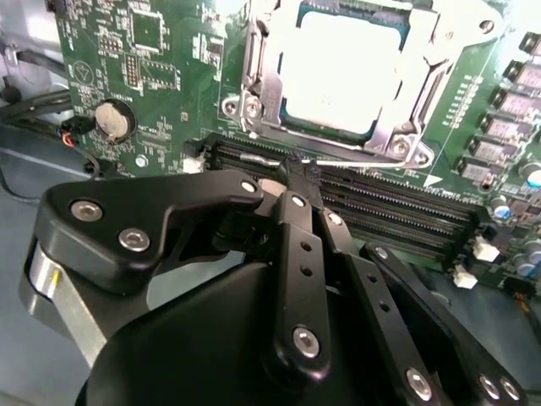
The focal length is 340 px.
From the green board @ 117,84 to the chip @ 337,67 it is five inches.
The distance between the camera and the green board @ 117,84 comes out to seven inches.
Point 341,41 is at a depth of five inches.
